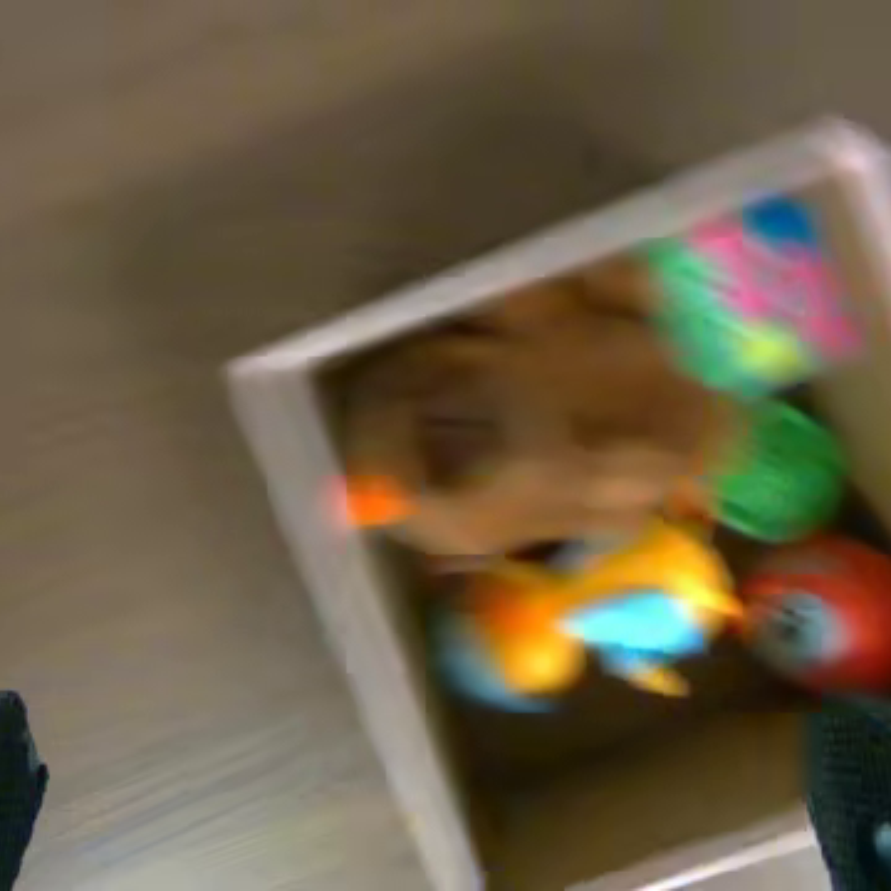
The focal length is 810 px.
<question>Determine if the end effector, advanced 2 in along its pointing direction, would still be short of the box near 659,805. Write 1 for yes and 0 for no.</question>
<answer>1</answer>
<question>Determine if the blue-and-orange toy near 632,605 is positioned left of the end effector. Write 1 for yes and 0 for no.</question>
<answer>0</answer>
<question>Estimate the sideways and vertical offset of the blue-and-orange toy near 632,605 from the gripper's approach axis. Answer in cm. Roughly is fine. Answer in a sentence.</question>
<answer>To line the gripper up with the blue-and-orange toy near 632,605 in its own frame, it should move 7 cm right and 11 cm down.</answer>
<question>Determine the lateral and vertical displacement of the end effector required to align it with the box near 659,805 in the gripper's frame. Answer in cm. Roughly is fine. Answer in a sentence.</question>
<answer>To center the box near 659,805 on the tool axis, the gripper moves 8 cm right and 17 cm down.</answer>
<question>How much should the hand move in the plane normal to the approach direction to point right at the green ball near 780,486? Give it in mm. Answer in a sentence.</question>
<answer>To line the gripper up with the green ball near 780,486 in its own frame, it should move 133 mm right and 76 mm down.</answer>
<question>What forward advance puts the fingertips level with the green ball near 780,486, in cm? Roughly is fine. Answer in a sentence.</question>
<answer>In the pointing direction, the distance still to close between the jaws and the green ball near 780,486 is 20 cm.</answer>
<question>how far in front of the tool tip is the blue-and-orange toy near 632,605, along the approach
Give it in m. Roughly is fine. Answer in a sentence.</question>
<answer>Projected onto the approach axis, the distance from the fingertips to the blue-and-orange toy near 632,605 comes to 0.16 m.</answer>
